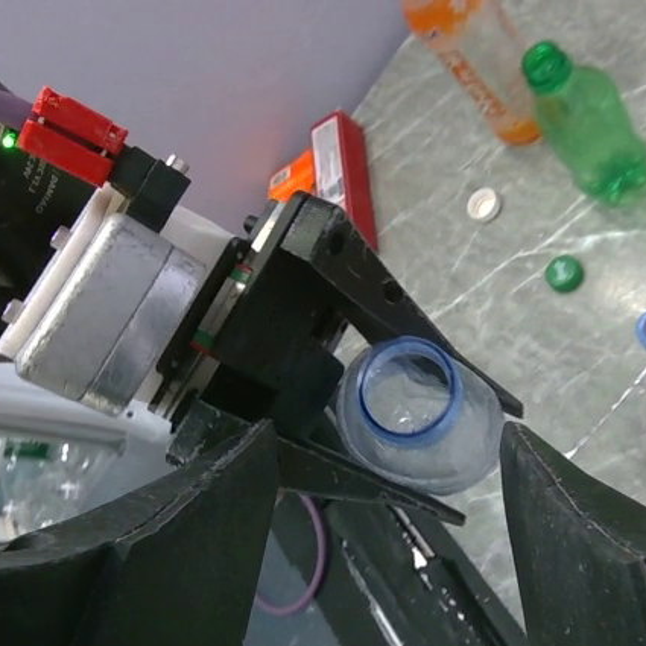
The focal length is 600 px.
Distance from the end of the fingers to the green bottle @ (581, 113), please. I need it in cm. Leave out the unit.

33.8

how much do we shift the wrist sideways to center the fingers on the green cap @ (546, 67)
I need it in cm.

9.2 right

